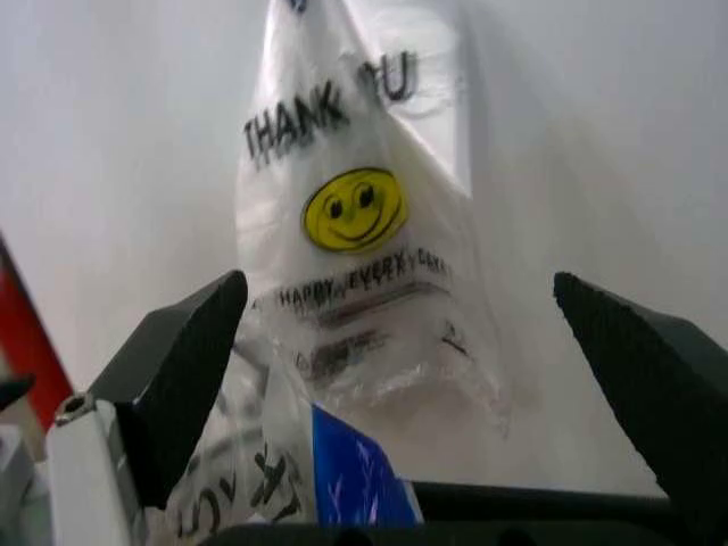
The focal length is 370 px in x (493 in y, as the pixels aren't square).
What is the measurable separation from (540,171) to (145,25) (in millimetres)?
472

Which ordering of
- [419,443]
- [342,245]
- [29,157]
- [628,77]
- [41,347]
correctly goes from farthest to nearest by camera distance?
1. [41,347]
2. [29,157]
3. [419,443]
4. [342,245]
5. [628,77]

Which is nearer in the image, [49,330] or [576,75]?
[576,75]

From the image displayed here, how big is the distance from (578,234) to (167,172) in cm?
49.4

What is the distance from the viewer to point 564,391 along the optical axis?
0.370 metres

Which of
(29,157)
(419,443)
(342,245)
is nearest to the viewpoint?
(342,245)

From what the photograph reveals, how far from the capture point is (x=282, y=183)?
38.4 cm

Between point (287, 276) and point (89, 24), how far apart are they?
0.388 m

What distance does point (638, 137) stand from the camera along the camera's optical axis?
0.938 ft

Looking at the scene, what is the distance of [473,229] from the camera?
278 millimetres

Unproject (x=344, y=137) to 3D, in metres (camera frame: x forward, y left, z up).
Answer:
(0.353, 0.017, 0.100)

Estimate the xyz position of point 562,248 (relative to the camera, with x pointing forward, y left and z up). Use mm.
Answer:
(327, -179, 18)

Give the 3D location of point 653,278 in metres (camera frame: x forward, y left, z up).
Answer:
(0.306, -0.244, -0.001)

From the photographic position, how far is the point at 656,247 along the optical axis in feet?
0.984

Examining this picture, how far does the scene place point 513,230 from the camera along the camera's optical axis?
0.341m

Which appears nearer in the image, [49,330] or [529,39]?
[529,39]

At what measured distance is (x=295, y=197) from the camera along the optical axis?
15.09 inches

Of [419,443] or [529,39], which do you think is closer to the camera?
[529,39]

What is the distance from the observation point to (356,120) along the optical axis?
0.344m

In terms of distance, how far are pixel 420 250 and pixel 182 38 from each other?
33.7 centimetres

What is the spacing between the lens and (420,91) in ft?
0.942

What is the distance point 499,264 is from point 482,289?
3.06 inches

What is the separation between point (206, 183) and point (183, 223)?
7.0cm
